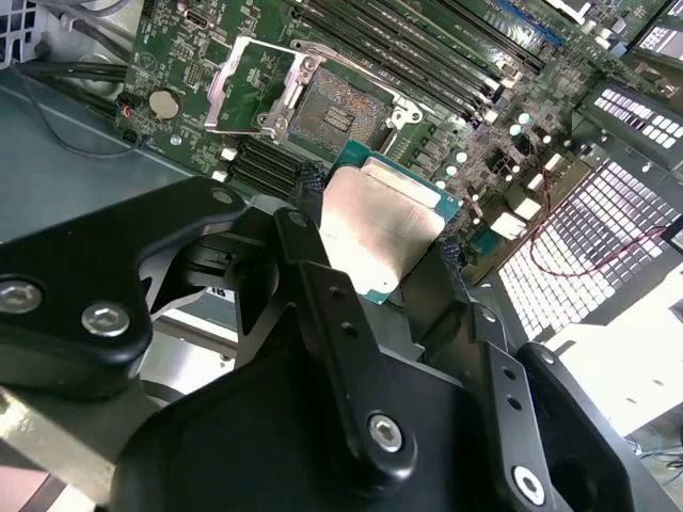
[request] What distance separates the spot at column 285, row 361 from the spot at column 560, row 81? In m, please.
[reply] roughly 0.298 m
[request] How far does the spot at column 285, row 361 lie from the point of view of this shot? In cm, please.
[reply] I'd say 7.4 cm.
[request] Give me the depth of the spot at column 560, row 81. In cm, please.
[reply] Depth: 28.6 cm.
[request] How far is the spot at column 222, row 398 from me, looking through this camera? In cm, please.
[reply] 6.3 cm, roughly.
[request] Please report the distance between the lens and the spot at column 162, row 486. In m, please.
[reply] Around 0.050 m.
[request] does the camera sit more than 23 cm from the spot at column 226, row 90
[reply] Yes.
